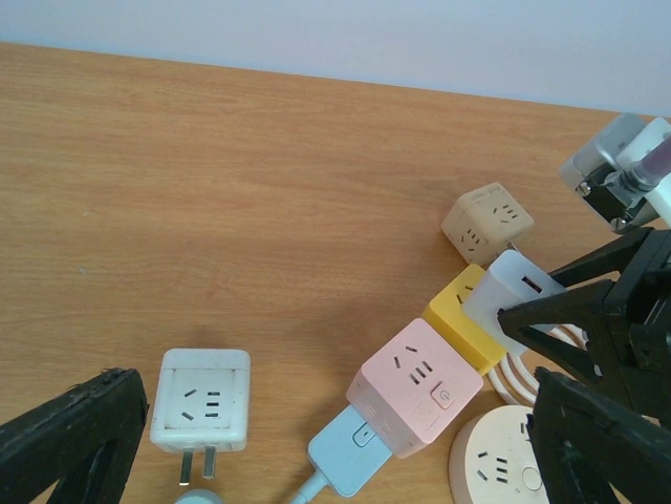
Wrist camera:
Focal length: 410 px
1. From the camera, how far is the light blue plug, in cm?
27.7
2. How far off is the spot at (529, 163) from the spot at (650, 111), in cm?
28.4
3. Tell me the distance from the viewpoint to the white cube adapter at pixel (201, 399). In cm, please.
25.5
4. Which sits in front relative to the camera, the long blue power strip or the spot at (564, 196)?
Not found.
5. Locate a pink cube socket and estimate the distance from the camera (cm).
(417, 383), 25.2 centimetres
